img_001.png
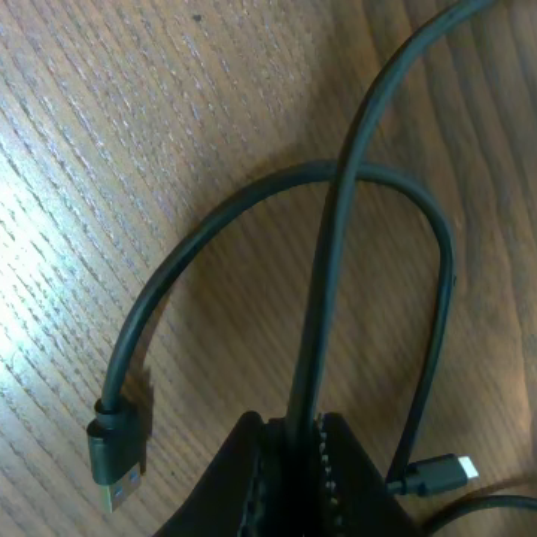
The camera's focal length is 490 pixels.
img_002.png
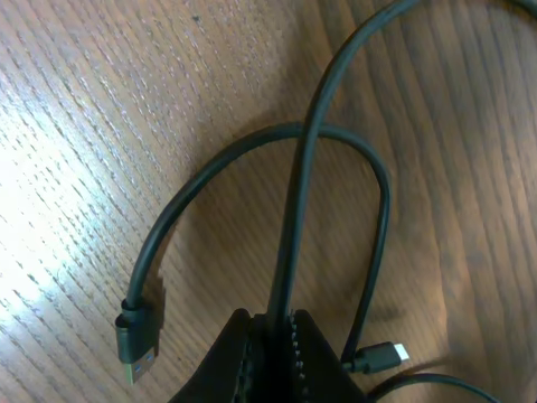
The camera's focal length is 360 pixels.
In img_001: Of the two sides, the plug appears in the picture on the left.
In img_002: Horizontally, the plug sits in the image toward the left.
